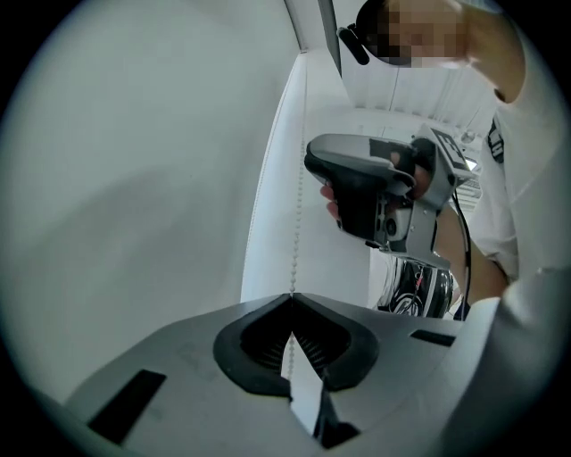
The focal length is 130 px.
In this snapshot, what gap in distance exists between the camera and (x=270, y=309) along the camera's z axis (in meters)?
0.077

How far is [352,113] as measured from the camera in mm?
1084

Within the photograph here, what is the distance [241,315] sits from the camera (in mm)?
65

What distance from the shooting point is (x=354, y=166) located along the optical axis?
10.7 cm

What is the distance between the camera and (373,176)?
0.355 ft

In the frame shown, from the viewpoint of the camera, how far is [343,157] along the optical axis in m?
0.105

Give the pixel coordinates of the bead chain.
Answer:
(297, 223)

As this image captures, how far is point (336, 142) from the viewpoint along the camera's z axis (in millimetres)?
106

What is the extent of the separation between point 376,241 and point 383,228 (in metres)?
0.016

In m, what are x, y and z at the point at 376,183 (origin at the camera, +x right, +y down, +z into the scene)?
(0.087, -0.043, 0.113)

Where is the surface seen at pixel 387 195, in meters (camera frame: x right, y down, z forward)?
(0.103, -0.033, 0.117)

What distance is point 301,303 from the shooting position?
0.285ft

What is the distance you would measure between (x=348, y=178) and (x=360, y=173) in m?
0.013
